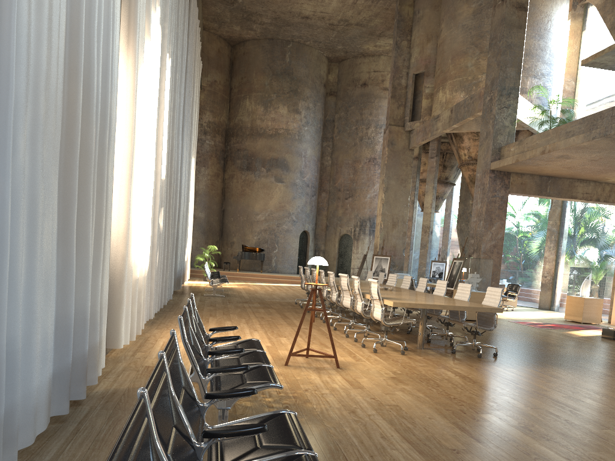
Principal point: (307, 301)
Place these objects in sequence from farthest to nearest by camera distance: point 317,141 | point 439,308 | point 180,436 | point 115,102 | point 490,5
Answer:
point 317,141 → point 490,5 → point 439,308 → point 115,102 → point 180,436

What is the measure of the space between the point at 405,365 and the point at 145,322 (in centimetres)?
394

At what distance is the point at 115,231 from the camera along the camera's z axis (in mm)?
5815

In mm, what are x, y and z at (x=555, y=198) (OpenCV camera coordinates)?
(6679, -2774, 14229)

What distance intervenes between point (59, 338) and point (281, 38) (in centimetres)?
2521

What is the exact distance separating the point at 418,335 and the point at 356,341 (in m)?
0.96

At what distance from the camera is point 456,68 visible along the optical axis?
678 inches

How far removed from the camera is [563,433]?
4.27 m

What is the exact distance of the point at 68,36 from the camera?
3.31 meters

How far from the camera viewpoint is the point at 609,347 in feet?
32.3

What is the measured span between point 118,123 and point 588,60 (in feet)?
36.6

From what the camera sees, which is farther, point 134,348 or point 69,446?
point 134,348

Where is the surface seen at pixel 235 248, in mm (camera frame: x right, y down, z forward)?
(-3648, -2674, 26602)

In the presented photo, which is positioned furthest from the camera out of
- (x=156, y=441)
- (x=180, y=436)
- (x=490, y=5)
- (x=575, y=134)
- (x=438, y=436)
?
(x=490, y=5)

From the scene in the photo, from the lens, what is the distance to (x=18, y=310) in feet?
8.77

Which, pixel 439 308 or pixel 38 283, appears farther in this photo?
pixel 439 308

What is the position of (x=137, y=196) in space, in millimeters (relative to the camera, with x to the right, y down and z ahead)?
(-2062, -1275, 6392)

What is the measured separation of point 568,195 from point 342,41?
15.5 m

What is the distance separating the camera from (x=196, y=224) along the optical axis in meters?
25.8

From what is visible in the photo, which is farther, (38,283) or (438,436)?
(438,436)

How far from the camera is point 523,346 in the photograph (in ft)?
30.0

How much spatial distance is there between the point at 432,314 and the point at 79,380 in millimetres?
6117

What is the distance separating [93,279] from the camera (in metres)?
4.29
